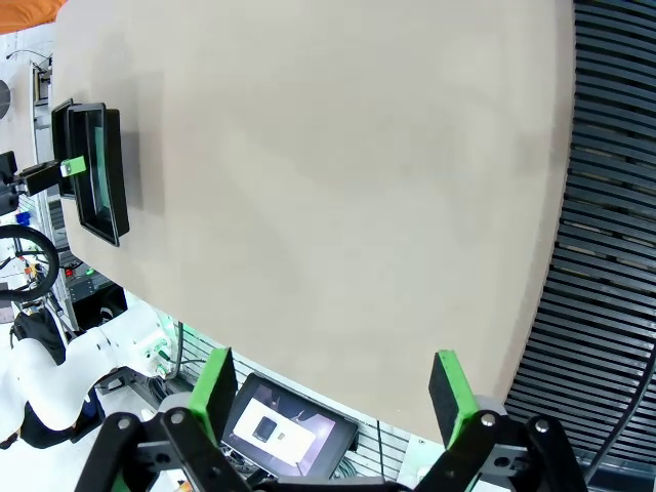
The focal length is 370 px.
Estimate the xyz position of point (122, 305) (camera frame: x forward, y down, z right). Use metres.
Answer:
(2.336, 0.358, -1.475)

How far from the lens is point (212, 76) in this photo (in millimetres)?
340

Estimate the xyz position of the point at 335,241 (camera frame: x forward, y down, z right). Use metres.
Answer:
(0.322, -0.013, 0.007)

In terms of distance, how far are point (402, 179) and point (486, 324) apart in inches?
5.19

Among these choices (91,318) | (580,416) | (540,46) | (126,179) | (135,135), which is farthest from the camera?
(91,318)

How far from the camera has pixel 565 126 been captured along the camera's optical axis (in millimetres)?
195

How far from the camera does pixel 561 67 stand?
182 mm

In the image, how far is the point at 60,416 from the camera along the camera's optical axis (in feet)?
1.77

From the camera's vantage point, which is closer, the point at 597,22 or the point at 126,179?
the point at 597,22

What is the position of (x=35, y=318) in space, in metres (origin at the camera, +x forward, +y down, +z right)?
(1.458, 0.324, -1.526)

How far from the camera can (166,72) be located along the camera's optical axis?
0.38m

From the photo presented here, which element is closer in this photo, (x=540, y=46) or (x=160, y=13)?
(x=540, y=46)

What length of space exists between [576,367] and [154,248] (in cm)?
52.8

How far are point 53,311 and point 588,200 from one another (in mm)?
2115

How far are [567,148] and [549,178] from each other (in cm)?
2.5

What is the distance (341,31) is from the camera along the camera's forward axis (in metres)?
0.26

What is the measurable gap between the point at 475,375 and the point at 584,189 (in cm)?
18.0

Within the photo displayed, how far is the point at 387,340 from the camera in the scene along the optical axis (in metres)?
0.33

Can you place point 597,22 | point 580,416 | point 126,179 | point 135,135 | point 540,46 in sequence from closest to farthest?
point 597,22 < point 540,46 < point 580,416 < point 135,135 < point 126,179

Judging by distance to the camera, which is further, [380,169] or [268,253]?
[268,253]

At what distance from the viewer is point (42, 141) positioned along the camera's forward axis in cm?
163.7

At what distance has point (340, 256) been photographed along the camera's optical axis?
12.78 inches

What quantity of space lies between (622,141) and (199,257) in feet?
1.46
